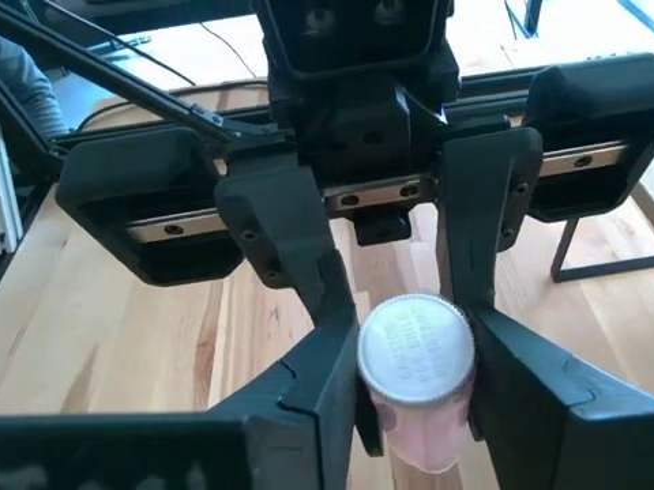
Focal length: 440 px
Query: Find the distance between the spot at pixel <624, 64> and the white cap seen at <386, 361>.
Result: 123 millimeters
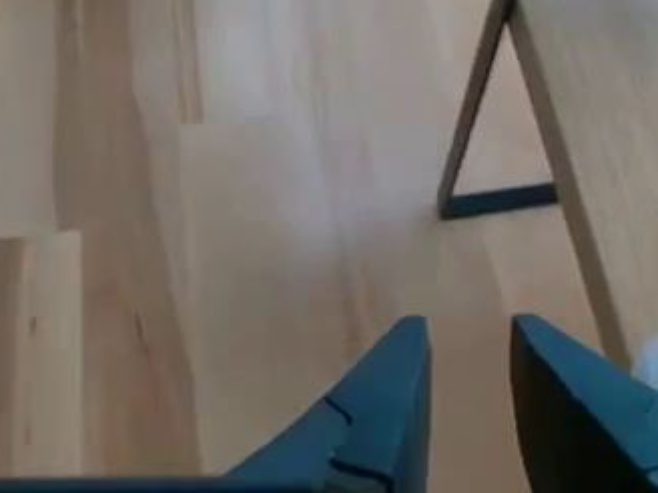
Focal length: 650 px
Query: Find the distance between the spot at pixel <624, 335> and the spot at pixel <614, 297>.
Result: 8 millimeters
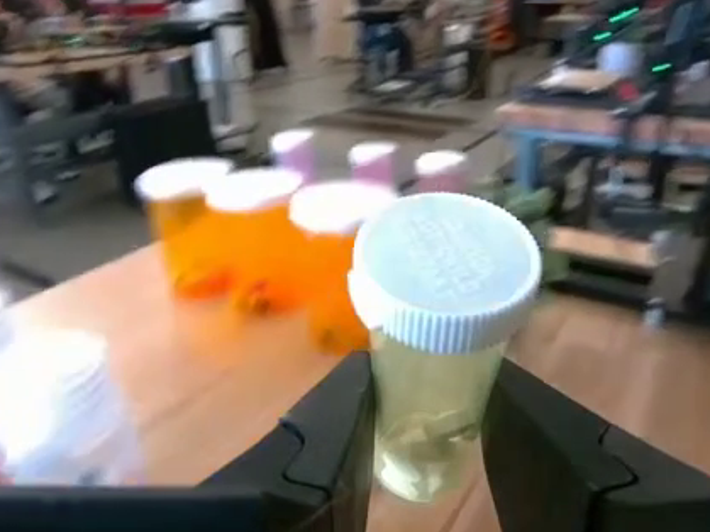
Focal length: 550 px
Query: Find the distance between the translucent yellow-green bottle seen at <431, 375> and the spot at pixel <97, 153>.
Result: 3884 millimeters
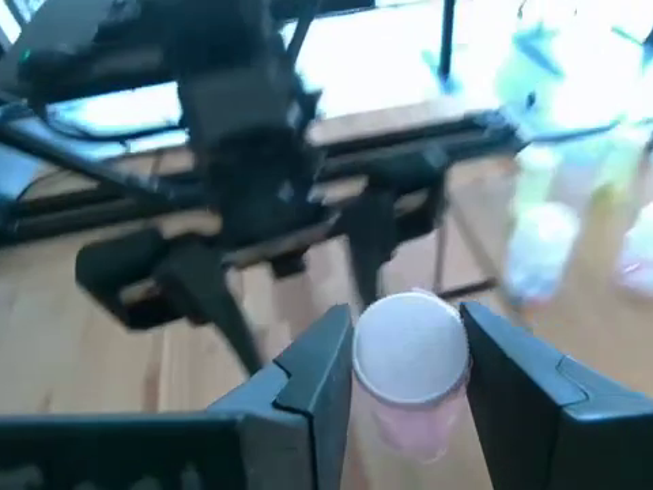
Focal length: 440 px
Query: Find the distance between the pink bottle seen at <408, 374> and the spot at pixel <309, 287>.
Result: 414 millimeters
